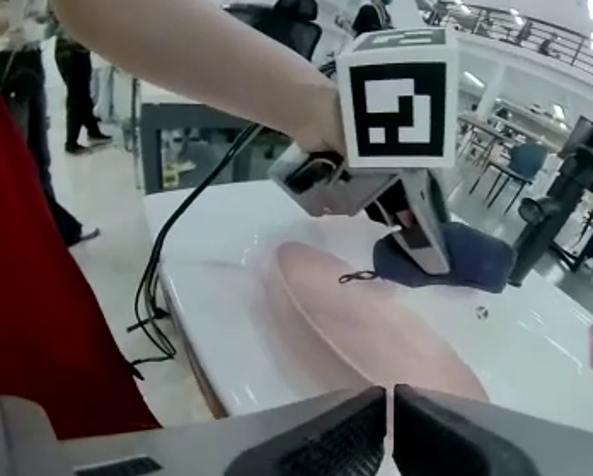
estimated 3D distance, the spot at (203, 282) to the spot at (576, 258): 271.8 centimeters
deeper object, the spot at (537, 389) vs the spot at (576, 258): the spot at (576, 258)
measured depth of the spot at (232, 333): 18.5 centimeters
